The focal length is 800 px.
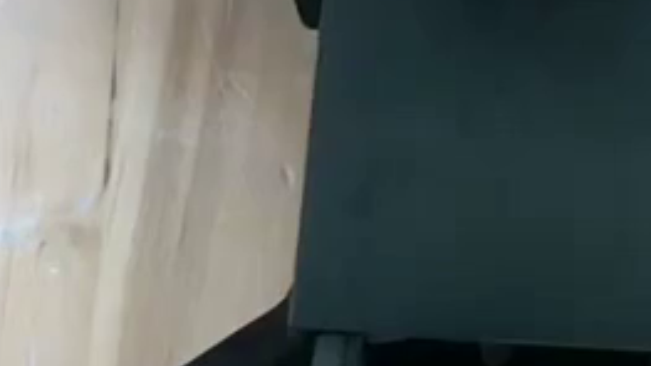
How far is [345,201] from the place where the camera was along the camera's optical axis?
0.241ft

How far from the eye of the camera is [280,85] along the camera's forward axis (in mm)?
127

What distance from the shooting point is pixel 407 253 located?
72mm

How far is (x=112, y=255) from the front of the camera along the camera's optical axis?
121mm

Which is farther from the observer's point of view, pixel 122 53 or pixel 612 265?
pixel 122 53

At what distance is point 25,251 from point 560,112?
83 mm

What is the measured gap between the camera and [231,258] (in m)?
0.121

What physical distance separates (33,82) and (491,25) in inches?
3.11

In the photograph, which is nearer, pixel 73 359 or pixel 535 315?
pixel 535 315

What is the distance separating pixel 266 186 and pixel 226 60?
0.021 m

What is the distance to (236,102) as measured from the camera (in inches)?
4.98

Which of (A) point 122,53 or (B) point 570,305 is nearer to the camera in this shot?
(B) point 570,305

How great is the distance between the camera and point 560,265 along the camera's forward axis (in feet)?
0.230

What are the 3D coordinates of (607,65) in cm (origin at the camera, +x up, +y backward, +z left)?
(1.1, -7.5, -2.7)

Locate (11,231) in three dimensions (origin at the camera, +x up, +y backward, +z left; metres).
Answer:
(-0.007, -0.123, 0.045)

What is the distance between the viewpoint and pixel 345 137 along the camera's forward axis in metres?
0.075

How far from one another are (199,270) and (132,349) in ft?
0.047

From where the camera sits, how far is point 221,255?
121mm

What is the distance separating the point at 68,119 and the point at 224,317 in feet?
0.127

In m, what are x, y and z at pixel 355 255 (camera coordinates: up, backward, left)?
(-0.007, -0.072, -0.003)
